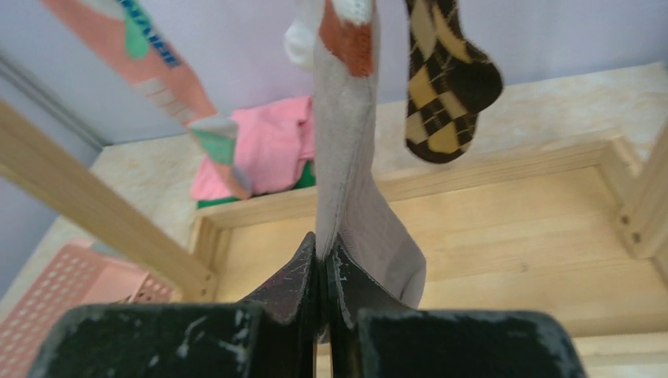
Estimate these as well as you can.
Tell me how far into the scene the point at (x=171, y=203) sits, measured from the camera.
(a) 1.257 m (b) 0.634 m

b

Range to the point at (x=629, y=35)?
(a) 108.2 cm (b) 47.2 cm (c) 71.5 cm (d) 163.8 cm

b

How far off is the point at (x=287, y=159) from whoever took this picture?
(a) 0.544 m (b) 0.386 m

a

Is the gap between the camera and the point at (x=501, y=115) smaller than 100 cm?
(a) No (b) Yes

b

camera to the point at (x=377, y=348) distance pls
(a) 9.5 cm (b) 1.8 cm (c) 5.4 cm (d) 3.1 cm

d

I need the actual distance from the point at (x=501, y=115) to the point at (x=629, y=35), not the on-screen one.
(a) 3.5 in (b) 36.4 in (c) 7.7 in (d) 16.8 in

c

